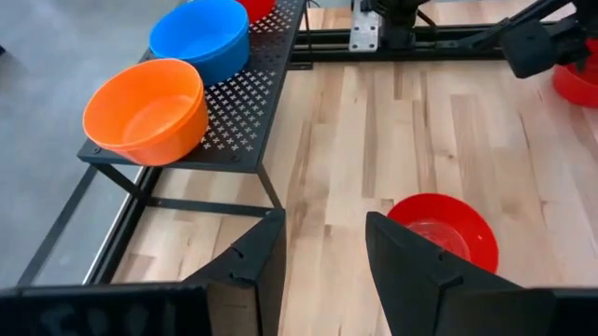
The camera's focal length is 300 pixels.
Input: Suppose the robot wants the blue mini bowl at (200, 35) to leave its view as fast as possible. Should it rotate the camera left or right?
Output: Right
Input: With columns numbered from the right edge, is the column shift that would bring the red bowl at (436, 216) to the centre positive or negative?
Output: Positive
